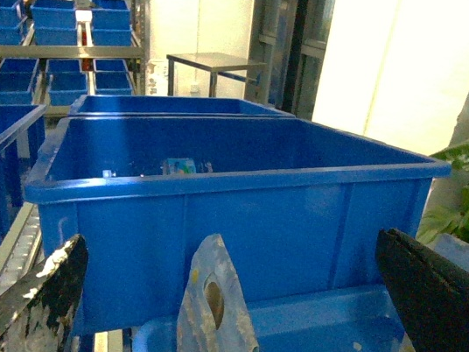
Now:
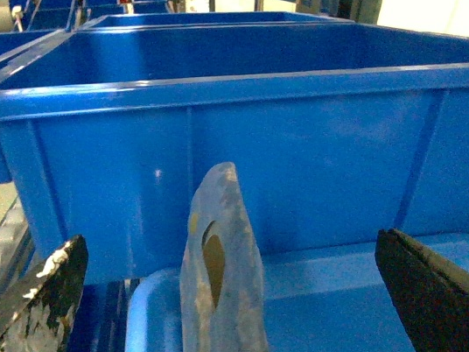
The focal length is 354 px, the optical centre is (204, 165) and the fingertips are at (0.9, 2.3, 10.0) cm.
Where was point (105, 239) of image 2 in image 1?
[116, 294]
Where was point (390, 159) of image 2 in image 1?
[321, 232]
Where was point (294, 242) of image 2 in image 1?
[257, 294]
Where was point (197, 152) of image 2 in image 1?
[189, 228]
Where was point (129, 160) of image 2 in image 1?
[140, 233]
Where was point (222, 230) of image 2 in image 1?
[219, 278]
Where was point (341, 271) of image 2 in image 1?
[292, 315]
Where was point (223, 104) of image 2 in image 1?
[210, 193]
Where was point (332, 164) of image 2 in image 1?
[282, 236]
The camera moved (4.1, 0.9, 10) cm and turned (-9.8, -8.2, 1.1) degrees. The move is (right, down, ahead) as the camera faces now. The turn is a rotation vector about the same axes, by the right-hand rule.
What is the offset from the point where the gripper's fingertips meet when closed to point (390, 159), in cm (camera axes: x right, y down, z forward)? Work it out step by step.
In image 1: (321, 232)
Lens distortion: small, but the parallax is too slight for a reliable depth
Depth by eye ≈ 28.1 cm
Right of the camera ≈ 14.9 cm
Down from the camera ≈ -0.4 cm
Offset = (right, down, depth) - fingertips = (14.9, -0.4, 28.1) - (0.9, 2.3, 10.0) = (14.0, -2.7, 18.1) cm
Would the fingertips close on that exact spot? no
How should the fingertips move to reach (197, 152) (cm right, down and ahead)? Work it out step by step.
In image 1: (189, 228)
Lens distortion: small
Without the rotation = (189, 228) rotated by (9.8, 8.2, -1.1) degrees = (240, 167)
Shift in x = 240 - 197 = 43 px
Pixels from centre = 240 - 204 = 36 px
Depth = (focal length · move right - pixels from centre · move ahead) / shift = (354 · 4.1 - 36 · 10) / 43 = (1451.4 - 360) / 43 = 1091.4 / 43 = 25.4 cm
Right of the camera = (x - centre x) · depth / focal length = (197 - 204) · 25.4 / 354 = -0.5 cm
Down from the camera = (y - centre y) · depth / focal length = (152 - 165) · 25.4 / 354 = -0.9 cm
Offset = (right, down, depth) - fingertips = (-0.5, -0.9, 25.4) - (0.9, 2.3, 10.0) = (-1.4, -3.2, 15.4) cm
Would the fingertips close on that exact spot? no
